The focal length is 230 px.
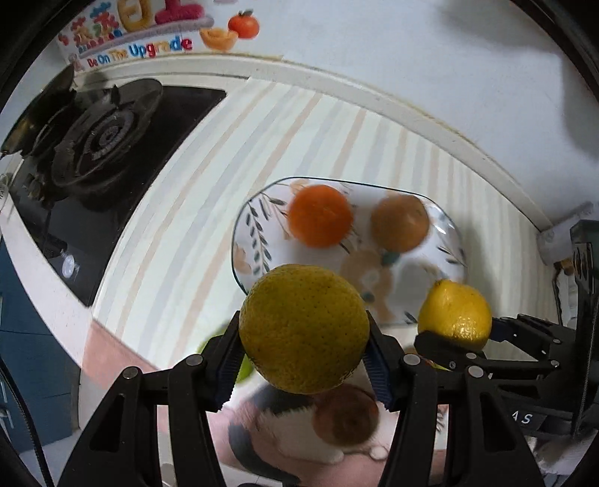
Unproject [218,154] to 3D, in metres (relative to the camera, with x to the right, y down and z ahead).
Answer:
(-0.113, -0.136, 0.279)

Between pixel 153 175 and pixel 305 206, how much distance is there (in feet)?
0.743

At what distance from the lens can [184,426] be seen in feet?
0.137

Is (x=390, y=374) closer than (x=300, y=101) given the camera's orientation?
Yes

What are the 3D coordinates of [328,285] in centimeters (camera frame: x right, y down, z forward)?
(1.1, 1.3, 9.5)

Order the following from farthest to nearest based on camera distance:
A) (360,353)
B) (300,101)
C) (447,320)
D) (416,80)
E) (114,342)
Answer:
(300,101) → (416,80) → (114,342) → (447,320) → (360,353)

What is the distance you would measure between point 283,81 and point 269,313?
0.412 meters

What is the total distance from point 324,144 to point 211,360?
12.01 inches

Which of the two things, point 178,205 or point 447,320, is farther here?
point 178,205

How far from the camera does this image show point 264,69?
0.309 meters

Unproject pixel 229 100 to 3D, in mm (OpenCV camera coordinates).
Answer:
(-121, -260, 311)

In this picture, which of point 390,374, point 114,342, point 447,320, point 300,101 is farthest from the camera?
point 300,101

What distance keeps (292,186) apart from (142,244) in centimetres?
19.7

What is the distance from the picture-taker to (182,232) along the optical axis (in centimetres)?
24.6

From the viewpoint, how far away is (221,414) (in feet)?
0.644

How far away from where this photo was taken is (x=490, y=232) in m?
0.297

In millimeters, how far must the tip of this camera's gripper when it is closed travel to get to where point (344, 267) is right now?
128

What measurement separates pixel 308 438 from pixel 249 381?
3.87 inches

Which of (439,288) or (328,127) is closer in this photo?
(439,288)

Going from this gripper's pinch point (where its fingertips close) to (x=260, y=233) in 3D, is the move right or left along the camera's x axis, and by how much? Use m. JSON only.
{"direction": "left", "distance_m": 0.043}

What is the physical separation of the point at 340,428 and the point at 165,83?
2.062 feet

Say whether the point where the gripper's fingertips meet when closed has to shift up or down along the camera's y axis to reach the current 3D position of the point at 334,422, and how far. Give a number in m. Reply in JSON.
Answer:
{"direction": "down", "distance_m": 0.114}

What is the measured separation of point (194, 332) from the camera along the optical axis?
0.219m

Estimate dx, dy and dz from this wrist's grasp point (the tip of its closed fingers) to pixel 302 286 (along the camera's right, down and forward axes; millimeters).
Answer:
(1, -22, -37)

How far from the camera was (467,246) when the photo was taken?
0.282 meters

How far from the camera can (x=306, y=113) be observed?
1.033 ft

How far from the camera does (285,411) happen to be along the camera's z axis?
206 millimetres
